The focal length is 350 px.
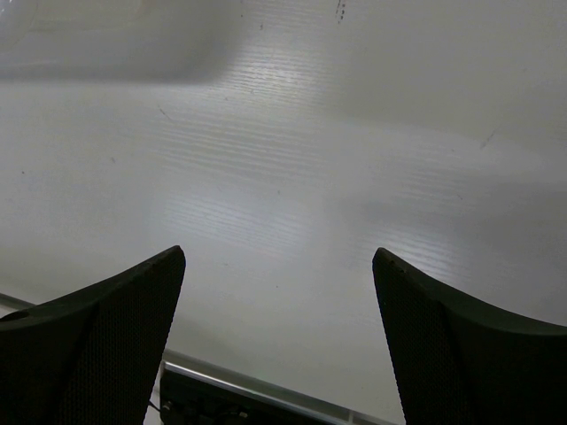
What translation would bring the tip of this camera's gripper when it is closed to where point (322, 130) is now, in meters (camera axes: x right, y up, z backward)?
(0.029, 0.078, -0.108)

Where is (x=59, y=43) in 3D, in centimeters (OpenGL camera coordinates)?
(-19.6, 14.1, -29.1)

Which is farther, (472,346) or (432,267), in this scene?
(432,267)

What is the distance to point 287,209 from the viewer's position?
0.929ft

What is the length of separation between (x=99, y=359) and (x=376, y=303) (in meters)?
0.238

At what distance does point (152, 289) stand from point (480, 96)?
224mm

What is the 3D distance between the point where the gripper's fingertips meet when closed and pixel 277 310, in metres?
0.182

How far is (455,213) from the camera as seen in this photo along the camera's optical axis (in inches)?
9.83

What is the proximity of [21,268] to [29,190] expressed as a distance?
0.103 metres

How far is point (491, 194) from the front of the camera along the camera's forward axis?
240 mm

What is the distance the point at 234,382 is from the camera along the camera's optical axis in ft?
1.173

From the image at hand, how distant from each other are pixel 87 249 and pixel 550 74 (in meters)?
0.415

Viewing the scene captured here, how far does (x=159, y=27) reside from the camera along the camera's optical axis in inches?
10.43

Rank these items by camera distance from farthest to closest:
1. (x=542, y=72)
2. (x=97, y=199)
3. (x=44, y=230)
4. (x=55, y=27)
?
1. (x=44, y=230)
2. (x=97, y=199)
3. (x=55, y=27)
4. (x=542, y=72)

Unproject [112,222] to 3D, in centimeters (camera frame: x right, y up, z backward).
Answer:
(-17.3, -1.2, -33.6)

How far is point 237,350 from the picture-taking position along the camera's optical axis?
0.344 metres

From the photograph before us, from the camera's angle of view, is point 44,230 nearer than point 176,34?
No

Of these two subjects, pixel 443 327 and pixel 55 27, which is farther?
pixel 55 27

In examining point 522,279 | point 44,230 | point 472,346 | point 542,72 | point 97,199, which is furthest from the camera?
point 44,230

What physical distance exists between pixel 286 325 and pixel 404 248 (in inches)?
5.11

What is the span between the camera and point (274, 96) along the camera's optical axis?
0.848ft

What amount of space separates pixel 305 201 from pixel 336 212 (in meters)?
0.026

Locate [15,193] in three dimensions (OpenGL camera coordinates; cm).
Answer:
(-28.7, 1.7, -35.8)

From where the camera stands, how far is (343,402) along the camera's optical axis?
12.97 inches

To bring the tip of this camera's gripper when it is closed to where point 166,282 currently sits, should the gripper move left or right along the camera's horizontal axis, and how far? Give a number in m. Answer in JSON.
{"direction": "left", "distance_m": 0.041}

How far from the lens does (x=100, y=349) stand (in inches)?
3.35

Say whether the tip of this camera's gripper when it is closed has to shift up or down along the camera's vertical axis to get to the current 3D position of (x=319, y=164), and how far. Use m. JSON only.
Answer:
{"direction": "up", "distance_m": 0.054}
